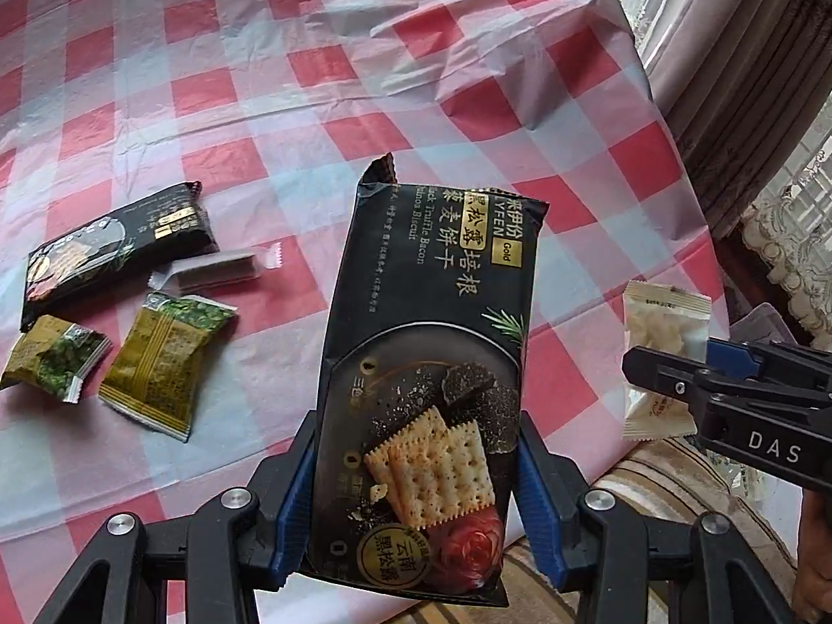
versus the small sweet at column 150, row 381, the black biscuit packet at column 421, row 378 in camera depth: closer
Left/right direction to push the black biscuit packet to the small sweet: left.
